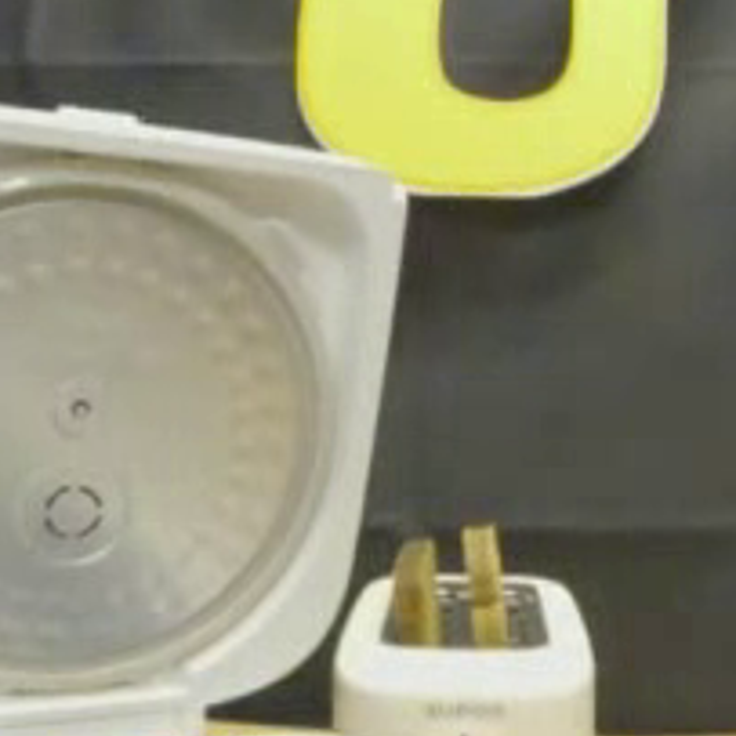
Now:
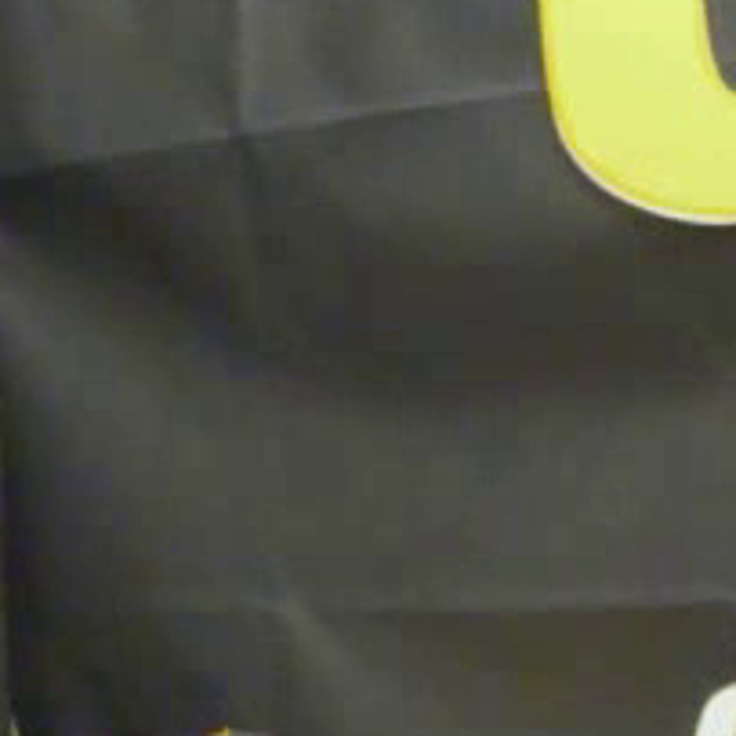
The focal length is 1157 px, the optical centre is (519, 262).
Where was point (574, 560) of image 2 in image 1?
hidden
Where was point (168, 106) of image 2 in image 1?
out of view
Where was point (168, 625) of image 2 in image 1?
out of view
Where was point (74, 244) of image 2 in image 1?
out of view
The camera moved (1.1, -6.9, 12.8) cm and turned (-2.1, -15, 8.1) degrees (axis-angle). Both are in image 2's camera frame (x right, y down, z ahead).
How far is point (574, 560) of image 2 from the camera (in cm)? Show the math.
In image 1: hidden, so can't triangulate
Depth by eye ≈ 76.3 cm
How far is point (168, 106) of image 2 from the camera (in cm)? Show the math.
In image 1: out of view, so can't triangulate
Depth by eye ≈ 86.9 cm
